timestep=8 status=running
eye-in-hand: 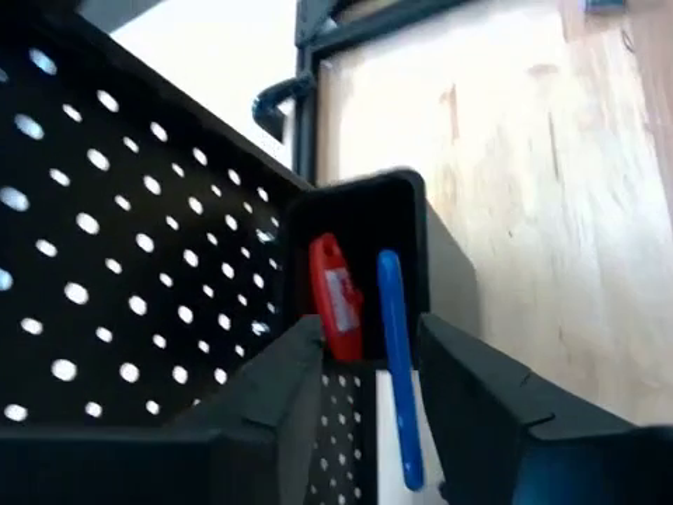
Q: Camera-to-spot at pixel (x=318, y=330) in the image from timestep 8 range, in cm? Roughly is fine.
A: approx. 9 cm
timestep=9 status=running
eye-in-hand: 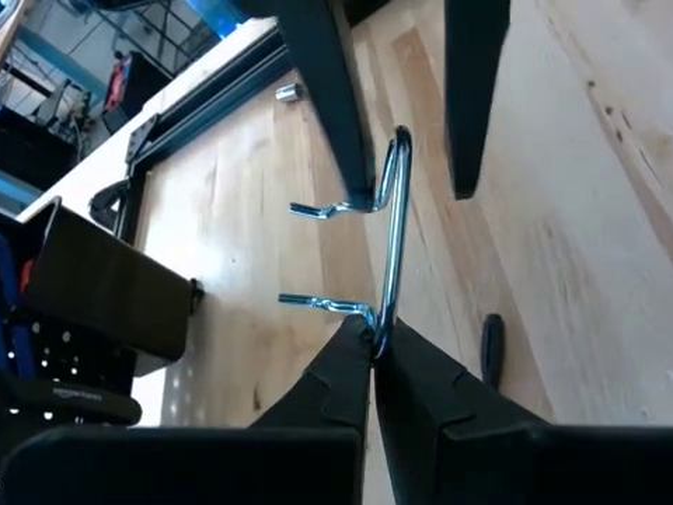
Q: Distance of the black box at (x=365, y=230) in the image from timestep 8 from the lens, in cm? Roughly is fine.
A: approx. 25 cm
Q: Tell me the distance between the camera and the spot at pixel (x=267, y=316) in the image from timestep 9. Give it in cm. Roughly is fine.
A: approx. 38 cm
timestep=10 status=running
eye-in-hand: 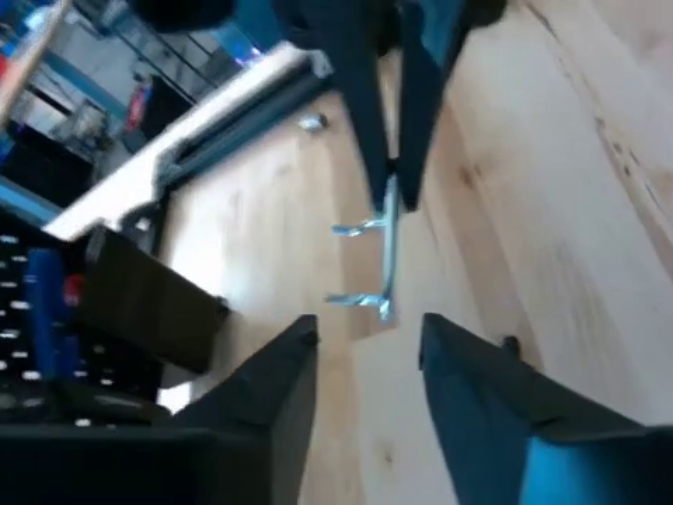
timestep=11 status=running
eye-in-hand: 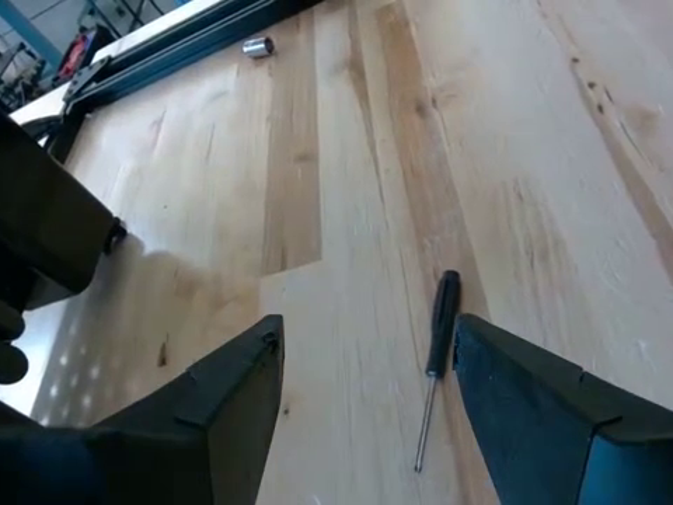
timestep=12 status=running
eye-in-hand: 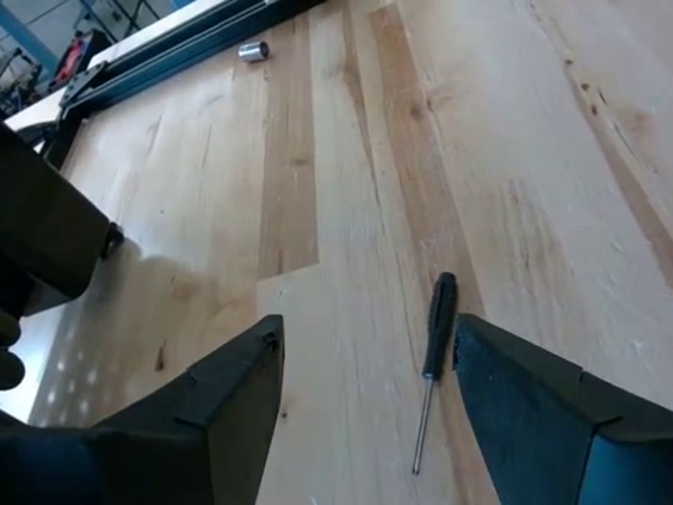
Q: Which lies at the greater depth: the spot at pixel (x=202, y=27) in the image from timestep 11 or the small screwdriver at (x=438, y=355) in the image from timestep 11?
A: the spot at pixel (x=202, y=27) in the image from timestep 11
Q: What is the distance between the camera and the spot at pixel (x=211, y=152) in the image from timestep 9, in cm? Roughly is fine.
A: approx. 55 cm
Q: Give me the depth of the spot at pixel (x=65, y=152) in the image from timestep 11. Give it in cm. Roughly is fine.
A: approx. 52 cm
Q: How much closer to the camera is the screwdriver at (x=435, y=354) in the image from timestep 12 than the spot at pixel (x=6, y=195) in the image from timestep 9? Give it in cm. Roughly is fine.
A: 231 cm
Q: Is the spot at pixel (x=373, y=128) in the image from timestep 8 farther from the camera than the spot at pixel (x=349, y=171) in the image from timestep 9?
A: yes
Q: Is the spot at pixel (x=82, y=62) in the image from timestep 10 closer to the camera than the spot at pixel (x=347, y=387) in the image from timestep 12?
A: no
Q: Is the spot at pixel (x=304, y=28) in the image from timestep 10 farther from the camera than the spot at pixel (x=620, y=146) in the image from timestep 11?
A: no
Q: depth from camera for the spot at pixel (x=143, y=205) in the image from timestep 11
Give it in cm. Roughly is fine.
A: approx. 40 cm
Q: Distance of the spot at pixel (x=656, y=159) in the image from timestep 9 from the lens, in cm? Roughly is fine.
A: approx. 25 cm
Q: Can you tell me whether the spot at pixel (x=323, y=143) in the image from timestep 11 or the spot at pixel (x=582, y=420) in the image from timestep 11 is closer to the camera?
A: the spot at pixel (x=582, y=420) in the image from timestep 11
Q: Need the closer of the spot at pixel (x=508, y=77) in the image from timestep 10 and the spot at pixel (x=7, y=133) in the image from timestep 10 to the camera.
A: the spot at pixel (x=508, y=77) in the image from timestep 10
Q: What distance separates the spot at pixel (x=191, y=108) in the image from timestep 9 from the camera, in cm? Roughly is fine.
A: approx. 61 cm
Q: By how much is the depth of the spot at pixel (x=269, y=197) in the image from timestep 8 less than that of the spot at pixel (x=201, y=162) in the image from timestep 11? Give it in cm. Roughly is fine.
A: 15 cm
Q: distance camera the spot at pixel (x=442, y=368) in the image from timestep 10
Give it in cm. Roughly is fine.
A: approx. 9 cm
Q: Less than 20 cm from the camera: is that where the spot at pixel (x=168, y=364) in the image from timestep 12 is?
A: no
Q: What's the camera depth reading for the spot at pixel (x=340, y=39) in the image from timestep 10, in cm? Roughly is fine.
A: approx. 12 cm
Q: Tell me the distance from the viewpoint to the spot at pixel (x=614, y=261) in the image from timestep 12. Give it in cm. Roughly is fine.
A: approx. 21 cm
